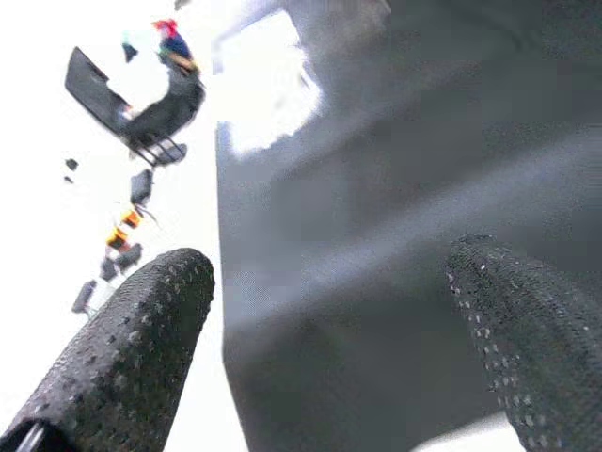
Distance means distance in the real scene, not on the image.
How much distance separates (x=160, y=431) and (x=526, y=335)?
0.223 feet

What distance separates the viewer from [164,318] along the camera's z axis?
71 mm

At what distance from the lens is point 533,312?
2.57 inches

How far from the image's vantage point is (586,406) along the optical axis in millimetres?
67

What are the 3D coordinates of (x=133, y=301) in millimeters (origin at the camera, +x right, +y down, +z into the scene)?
(-30, 13, 66)

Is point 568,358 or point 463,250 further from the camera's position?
point 463,250

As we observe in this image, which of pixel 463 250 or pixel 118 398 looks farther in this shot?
pixel 463 250

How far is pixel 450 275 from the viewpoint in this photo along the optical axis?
9.3 cm

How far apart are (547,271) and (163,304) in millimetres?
69

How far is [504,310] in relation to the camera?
7.6cm

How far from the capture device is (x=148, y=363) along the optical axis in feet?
0.214

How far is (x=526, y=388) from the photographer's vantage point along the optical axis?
0.239 feet

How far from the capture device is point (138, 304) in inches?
2.58

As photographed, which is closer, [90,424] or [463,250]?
[90,424]

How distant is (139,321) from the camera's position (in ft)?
0.204

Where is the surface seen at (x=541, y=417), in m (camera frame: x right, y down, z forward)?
(0.043, 0.035, 0.071)

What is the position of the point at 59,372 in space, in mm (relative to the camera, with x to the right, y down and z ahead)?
(-37, 22, 57)

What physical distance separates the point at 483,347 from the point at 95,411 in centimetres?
8.4
